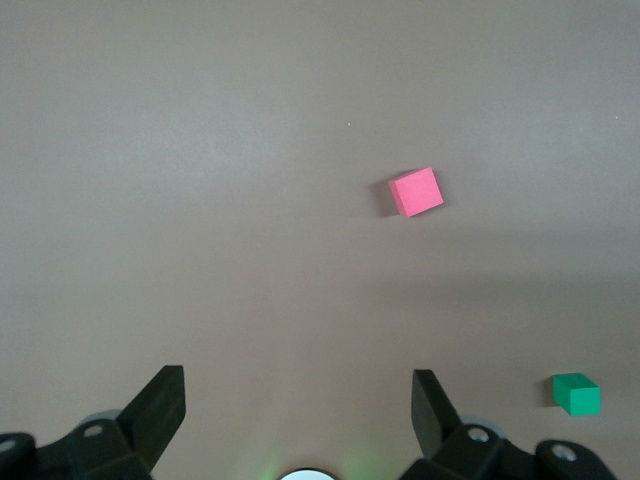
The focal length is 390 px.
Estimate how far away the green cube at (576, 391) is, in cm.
65.9
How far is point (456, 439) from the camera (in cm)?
10.4
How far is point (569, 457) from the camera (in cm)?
9.3
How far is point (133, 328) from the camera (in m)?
0.697
